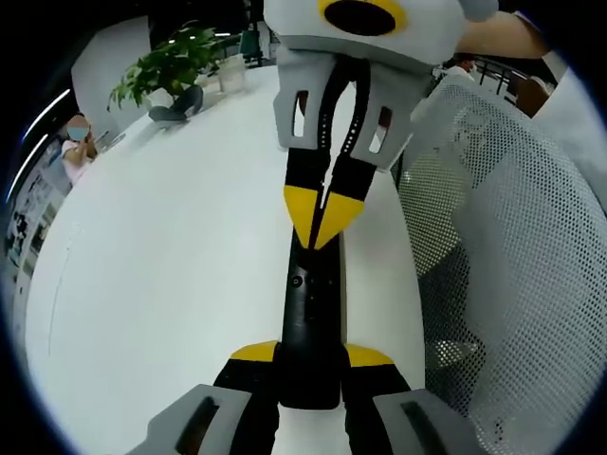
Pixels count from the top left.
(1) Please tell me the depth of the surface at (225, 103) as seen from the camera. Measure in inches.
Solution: 16.7in.
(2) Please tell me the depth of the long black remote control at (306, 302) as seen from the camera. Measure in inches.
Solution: 5.5in.
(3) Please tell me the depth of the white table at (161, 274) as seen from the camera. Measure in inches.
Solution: 6.1in.
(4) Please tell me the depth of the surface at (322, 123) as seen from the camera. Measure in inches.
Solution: 4.0in.
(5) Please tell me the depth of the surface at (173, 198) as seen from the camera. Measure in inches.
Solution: 8.4in.
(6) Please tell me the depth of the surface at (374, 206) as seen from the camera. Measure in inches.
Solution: 7.9in.
